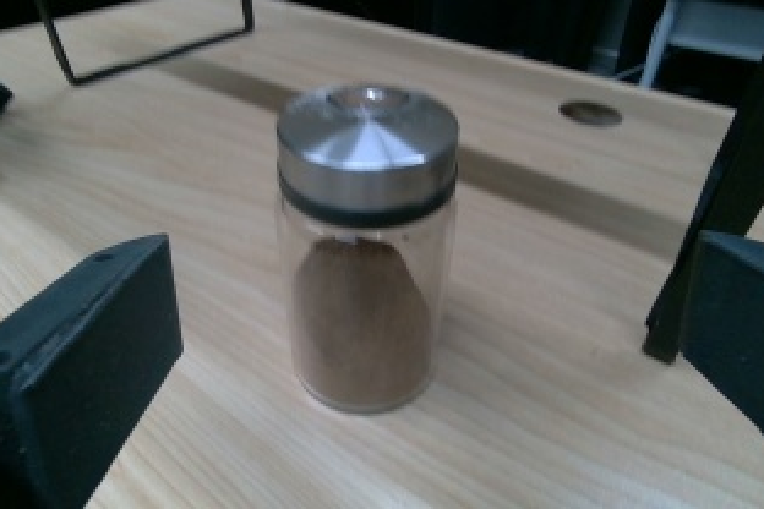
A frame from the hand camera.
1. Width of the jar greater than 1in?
Yes
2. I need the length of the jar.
Roughly 4.9in
